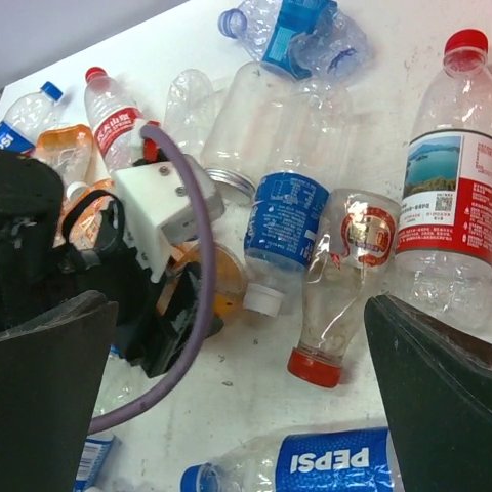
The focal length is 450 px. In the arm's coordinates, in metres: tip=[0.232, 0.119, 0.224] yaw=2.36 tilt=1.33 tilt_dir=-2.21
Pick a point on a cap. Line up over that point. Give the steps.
Cap: at (312, 369)
Going straight down, the gripper lands at: (396, 377)
Error right in the image ~ -0.052 m
Error up in the image ~ 0.005 m
Image right, in the arm's axes = (cos(yaw), sin(yaw)) = (cos(2.36), sin(2.36)) = (-0.710, 0.704)
Image up, in the arm's axes = (-sin(yaw), cos(yaw)) = (-0.704, -0.710)
Move = error right * image right + error up * image up = -0.052 * (-0.710, 0.704) + 0.005 * (-0.704, -0.710) = (0.033, -0.040) m
New position = tip + move = (0.232, 0.119) + (0.033, -0.040) = (0.265, 0.079) m
Distance to move = sqrt(0.033**2 + (-0.040)**2) = 0.052 m
Already lined up (within 0.02 m)? 0.052 >= 0.02, so no
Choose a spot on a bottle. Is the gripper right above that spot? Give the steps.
Bottle: at (444, 248)
Going straight down, the gripper lands at: (396, 377)
Error right in the image ~ 0.053 m
Error up in the image ~ 0.071 m
Image right, in the arm's axes = (cos(yaw), sin(yaw)) = (cos(2.36), sin(2.36)) = (-0.710, 0.704)
Image up, in the arm's axes = (-sin(yaw), cos(yaw)) = (-0.704, -0.710)
Move = error right * image right + error up * image up = 0.053 * (-0.710, 0.704) + 0.071 * (-0.704, -0.710) = (-0.088, -0.013) m
New position = tip + move = (0.232, 0.119) + (-0.088, -0.013) = (0.144, 0.106) m
Distance to move = sqrt((-0.088)**2 + (-0.013)**2) = 0.089 m
Lined up (within 0.02 m)? 0.089 >= 0.02, so no
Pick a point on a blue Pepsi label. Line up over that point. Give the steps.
Blue Pepsi label: at (290, 195)
Going straight down, the gripper lands at: (396, 377)
Error right in the image ~ -0.055 m
Error up in the image ~ 0.143 m
Image right, in the arm's axes = (cos(yaw), sin(yaw)) = (cos(2.36), sin(2.36)) = (-0.710, 0.704)
Image up, in the arm's axes = (-sin(yaw), cos(yaw)) = (-0.704, -0.710)
Move = error right * image right + error up * image up = -0.055 * (-0.710, 0.704) + 0.143 * (-0.704, -0.710) = (-0.062, -0.140) m
New position = tip + move = (0.232, 0.119) + (-0.062, -0.140) = (0.170, -0.021) m
Distance to move = sqrt((-0.062)**2 + (-0.140)**2) = 0.153 m
Already lined up (within 0.02 m)? 0.153 >= 0.02, so no
